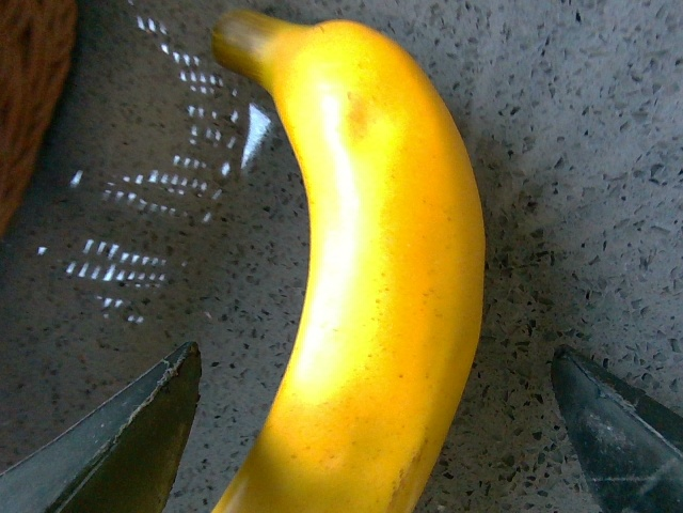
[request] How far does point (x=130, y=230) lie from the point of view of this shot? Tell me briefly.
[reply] Around 0.145 metres.
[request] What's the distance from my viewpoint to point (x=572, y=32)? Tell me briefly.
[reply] 0.112 metres.
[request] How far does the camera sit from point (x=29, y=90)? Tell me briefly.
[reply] Maybe 0.139 metres.
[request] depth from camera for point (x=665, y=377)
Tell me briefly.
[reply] That's 0.100 metres.
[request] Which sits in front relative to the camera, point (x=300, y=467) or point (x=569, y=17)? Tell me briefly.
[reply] Point (x=300, y=467) is closest.
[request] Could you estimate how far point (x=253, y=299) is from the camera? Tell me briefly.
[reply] Roughly 0.131 metres.
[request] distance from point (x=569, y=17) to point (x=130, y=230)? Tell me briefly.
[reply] It comes to 0.148 metres.
